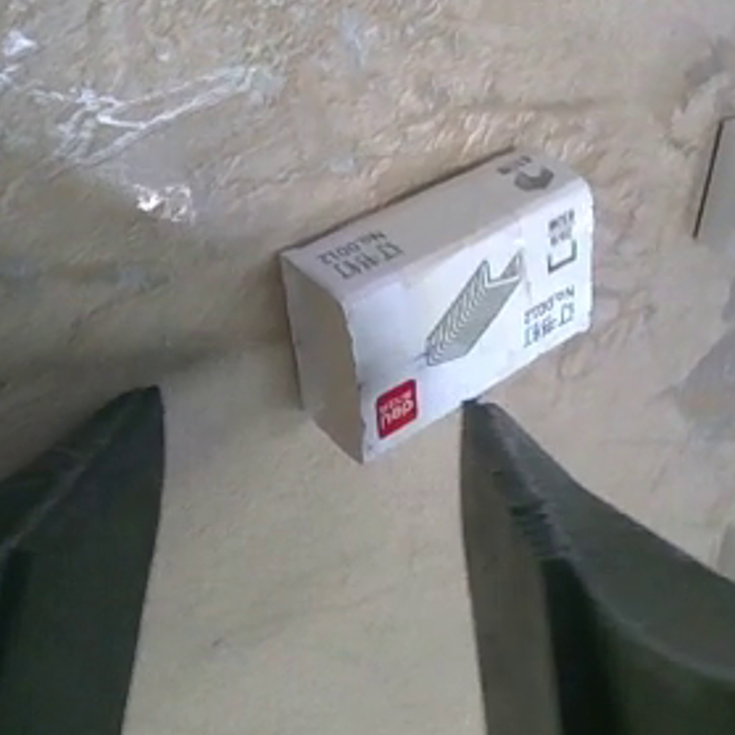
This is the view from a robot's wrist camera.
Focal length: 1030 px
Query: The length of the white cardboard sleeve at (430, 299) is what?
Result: 56 millimeters.
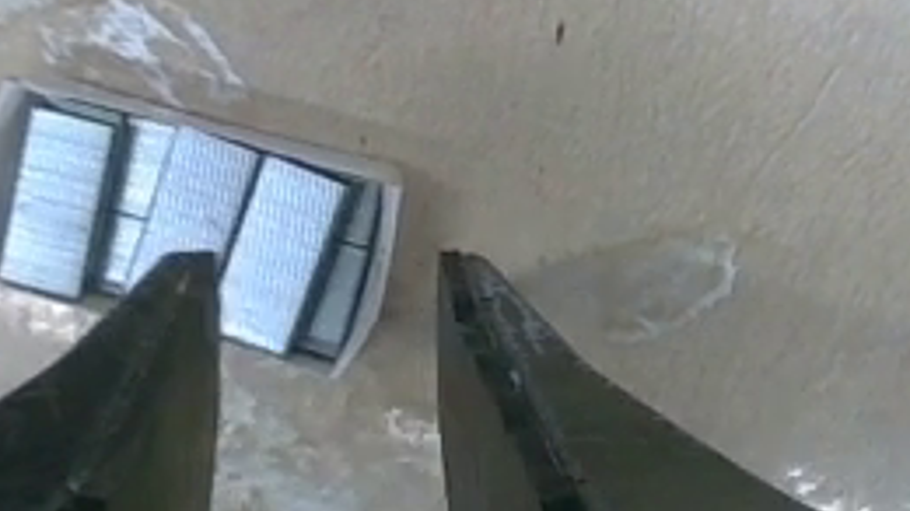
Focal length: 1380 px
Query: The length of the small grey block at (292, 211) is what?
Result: 26 millimeters.
